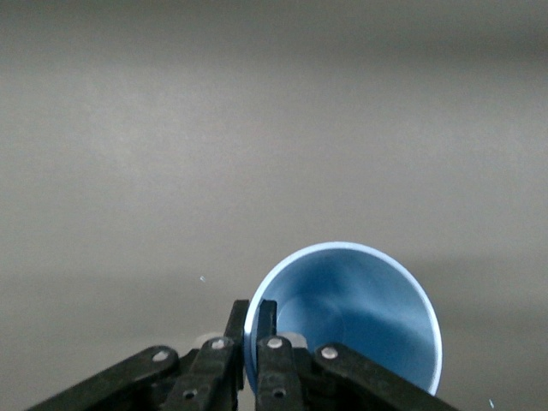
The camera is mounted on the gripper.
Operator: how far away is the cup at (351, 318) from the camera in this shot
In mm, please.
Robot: 196 mm
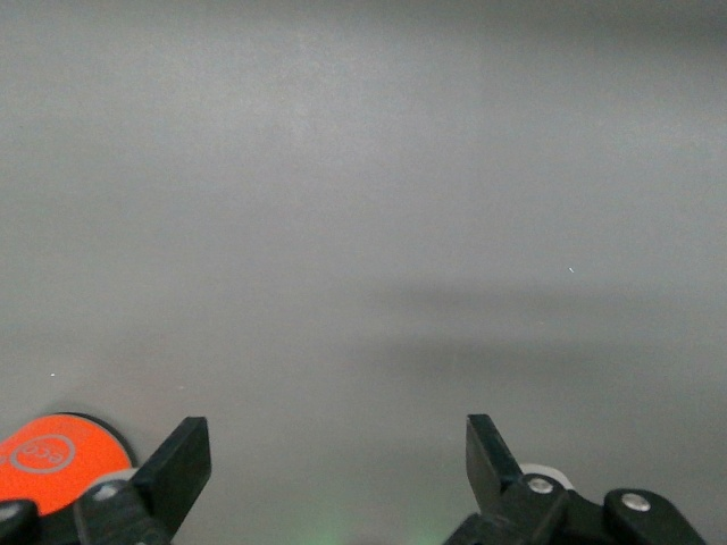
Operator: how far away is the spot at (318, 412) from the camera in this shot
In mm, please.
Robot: 620 mm
